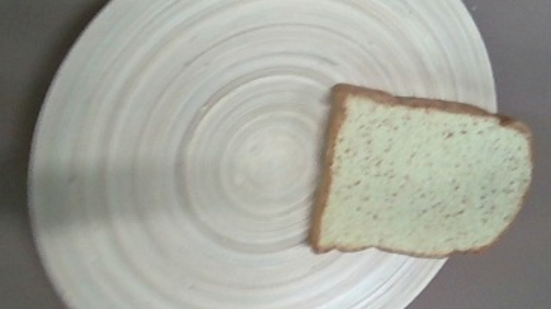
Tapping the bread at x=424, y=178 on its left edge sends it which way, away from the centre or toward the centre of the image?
away from the centre

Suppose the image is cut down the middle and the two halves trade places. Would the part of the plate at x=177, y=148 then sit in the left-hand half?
no

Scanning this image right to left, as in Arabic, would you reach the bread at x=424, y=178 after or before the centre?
before

